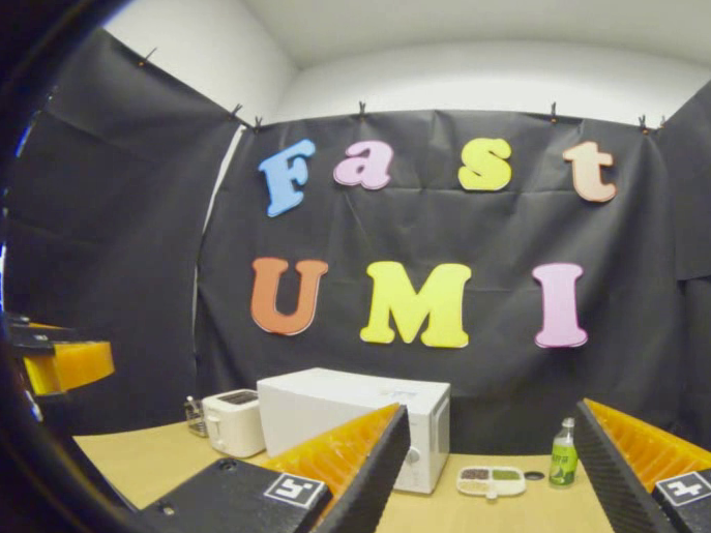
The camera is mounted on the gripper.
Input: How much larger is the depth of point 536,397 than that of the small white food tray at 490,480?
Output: 22 centimetres.
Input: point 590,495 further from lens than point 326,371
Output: No.
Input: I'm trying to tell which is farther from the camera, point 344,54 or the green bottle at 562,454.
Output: Point 344,54.
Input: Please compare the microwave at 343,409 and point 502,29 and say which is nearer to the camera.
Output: The microwave at 343,409.
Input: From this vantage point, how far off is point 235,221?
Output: 130 centimetres.
